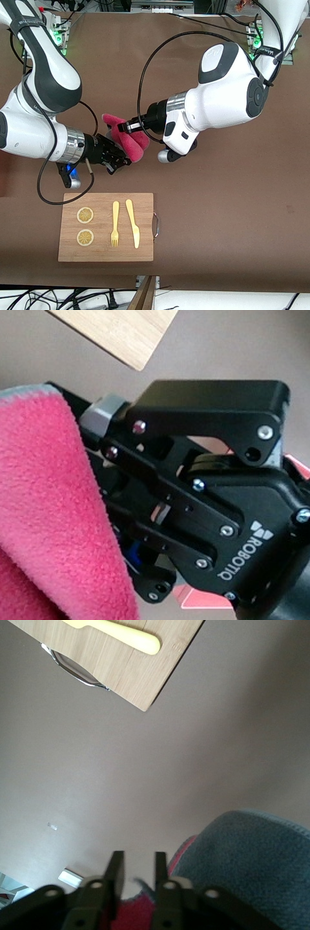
Operator: How far does the cloth at pixel (13,530) lie from the point of view of this shot?
A. 5.4 in
B. 9.0 in
Robot: A
Operator: What depth does the camera see point (158,459) at?
A. 15.3 in
B. 8.1 in
C. 4.2 in
Robot: B
Operator: Is it the case that point (2,519) lies farther from the camera than point (294,372)?
A. No
B. Yes
Robot: A
Operator: Work out how far point (158,459) is from the cloth at pixel (13,530).
A. 3.4 in
B. 5.4 in
Robot: A
Operator: From where this photo was taken, how far away is point (196,525)?
A. 13.4 in
B. 8.0 in
Robot: B
